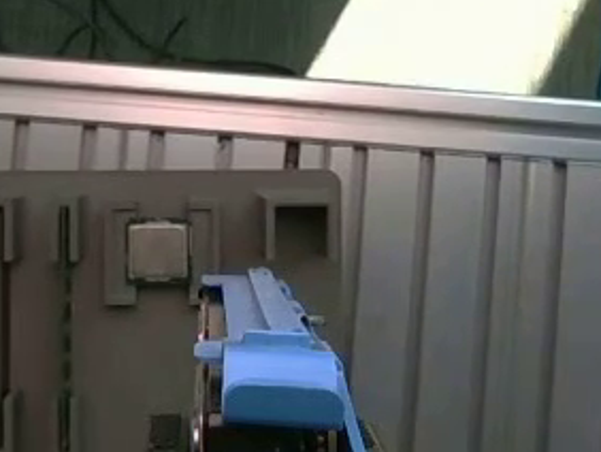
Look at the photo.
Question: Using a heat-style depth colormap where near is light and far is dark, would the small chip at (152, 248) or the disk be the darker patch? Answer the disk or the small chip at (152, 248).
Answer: The small chip.

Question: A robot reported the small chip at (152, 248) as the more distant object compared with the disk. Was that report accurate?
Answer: Yes.

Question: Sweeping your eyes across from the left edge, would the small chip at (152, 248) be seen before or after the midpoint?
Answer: Before.

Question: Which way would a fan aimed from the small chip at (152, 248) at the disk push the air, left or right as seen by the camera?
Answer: Right.

